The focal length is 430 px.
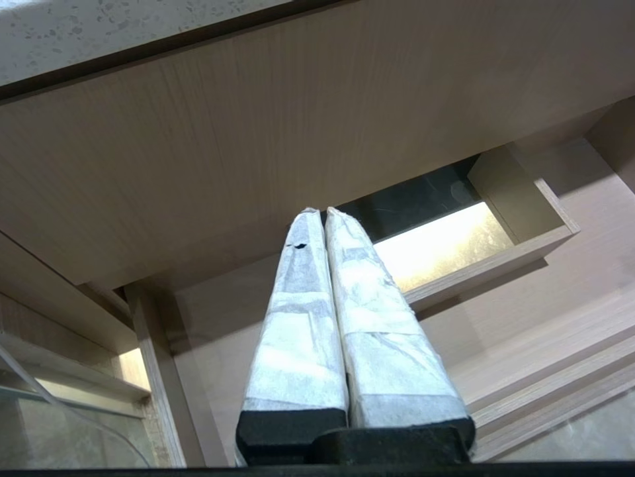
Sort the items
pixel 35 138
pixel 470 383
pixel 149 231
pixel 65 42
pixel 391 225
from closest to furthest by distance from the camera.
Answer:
pixel 65 42 < pixel 35 138 < pixel 149 231 < pixel 470 383 < pixel 391 225

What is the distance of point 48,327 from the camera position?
0.52 m

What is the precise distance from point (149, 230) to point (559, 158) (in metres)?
0.85

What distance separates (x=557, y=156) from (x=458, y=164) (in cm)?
20.2

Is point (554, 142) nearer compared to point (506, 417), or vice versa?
point (506, 417)

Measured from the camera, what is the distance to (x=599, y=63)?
55.4 centimetres

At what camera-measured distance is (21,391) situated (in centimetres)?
47.1

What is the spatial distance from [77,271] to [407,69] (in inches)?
15.80

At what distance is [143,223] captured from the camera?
433 mm

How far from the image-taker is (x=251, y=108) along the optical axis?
13.70 inches

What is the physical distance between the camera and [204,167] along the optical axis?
15.39 inches

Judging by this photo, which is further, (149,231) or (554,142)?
(554,142)

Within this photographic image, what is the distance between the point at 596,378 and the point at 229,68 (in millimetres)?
602

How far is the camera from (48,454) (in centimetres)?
48.8

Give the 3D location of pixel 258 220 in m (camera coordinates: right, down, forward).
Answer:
(-0.077, -0.022, 0.547)

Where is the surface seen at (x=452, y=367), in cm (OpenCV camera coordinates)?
(22.7, 21.9, 74.1)

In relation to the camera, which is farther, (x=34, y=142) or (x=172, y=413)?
(x=172, y=413)

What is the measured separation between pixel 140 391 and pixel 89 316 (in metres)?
0.34

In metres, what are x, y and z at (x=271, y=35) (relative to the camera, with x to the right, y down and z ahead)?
(-0.032, -0.138, 0.292)

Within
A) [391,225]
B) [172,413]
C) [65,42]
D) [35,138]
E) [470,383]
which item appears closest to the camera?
[65,42]

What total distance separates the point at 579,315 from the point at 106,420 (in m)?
0.84

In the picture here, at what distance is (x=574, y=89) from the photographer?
23.54 inches

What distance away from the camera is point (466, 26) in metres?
0.37
